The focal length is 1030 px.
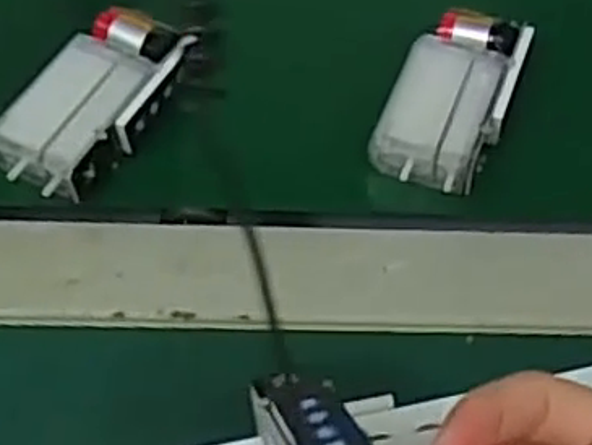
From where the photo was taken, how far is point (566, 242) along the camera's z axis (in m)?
0.365

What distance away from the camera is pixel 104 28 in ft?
1.304

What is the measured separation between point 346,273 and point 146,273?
6.9 cm

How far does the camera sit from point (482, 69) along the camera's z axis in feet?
1.275

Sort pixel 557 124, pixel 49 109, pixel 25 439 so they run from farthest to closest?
1. pixel 557 124
2. pixel 49 109
3. pixel 25 439

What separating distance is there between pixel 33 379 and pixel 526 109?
0.587 meters

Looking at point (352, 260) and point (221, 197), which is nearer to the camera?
point (352, 260)

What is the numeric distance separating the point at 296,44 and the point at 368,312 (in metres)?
0.566

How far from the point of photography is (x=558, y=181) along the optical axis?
2.734 ft

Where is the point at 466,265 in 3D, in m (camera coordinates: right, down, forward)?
(0.061, 0.015, 0.366)

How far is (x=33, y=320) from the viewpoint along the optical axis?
0.360 meters

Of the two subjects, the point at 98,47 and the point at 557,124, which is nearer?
the point at 98,47

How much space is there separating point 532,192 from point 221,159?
270mm

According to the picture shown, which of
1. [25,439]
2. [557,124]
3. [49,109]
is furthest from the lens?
[557,124]

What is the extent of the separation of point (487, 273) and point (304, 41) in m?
0.559

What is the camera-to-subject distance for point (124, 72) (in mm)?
392

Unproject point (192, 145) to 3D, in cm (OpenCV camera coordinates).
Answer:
(-8.8, -6.6, 90.0)

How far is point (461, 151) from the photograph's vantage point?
0.369 m

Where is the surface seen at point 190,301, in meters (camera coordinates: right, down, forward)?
(-0.036, 0.027, 0.361)

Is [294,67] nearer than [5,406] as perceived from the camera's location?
No

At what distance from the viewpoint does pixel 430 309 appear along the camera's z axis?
36.2cm

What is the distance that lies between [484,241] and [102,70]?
154 millimetres

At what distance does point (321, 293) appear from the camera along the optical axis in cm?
36.3
